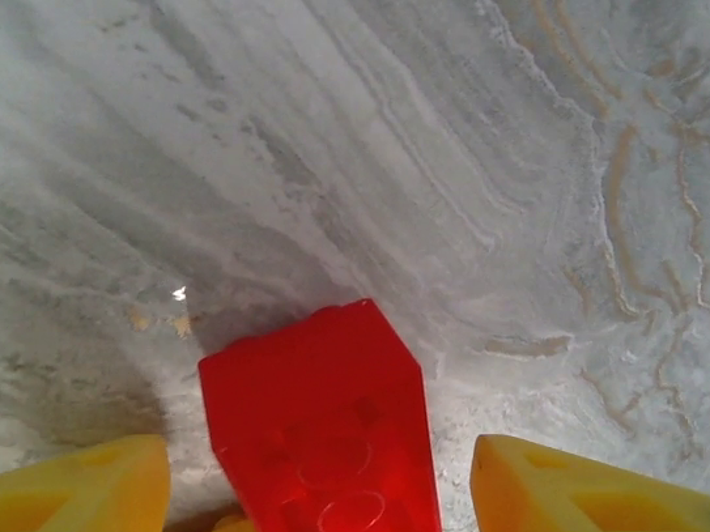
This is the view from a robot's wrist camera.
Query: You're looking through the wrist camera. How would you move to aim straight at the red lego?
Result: 0.0 inches right, then 0.4 inches up
